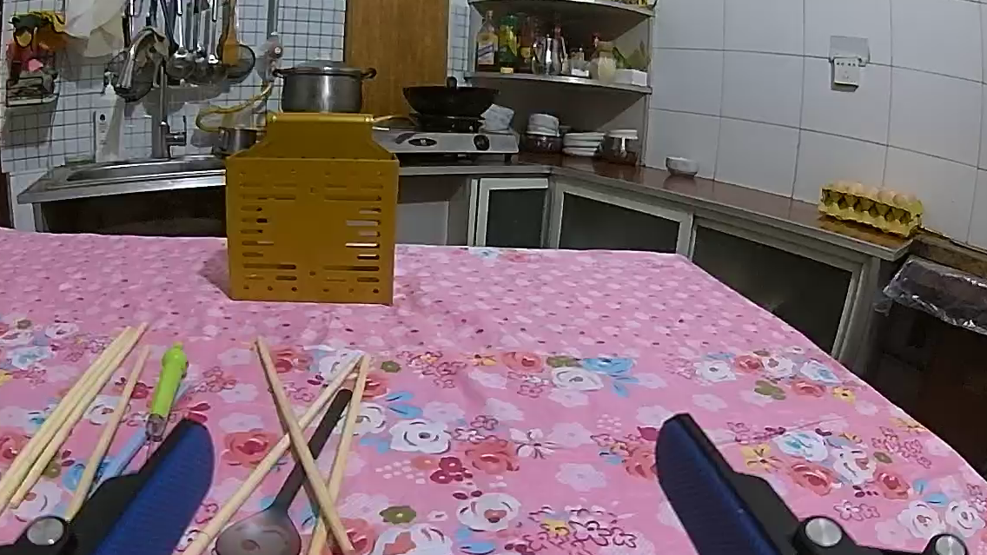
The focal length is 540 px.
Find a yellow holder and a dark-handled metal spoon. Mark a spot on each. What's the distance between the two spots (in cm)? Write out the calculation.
Yellow holder: pixel (311, 195), depth ≈ 45.1 cm
Dark-handled metal spoon: pixel (258, 548), depth ≈ 19.6 cm
Difference in the image plane ≈ 18.2 cm
Depth difference = 45.1 − 19.6 = 25.5 cm
Distance = √(difference in the image plane² + depth difference²) = √(18.2² + 25.5²) = 31.3 cm
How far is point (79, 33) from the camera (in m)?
1.20
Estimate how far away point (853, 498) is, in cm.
21.7
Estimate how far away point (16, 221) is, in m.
1.37
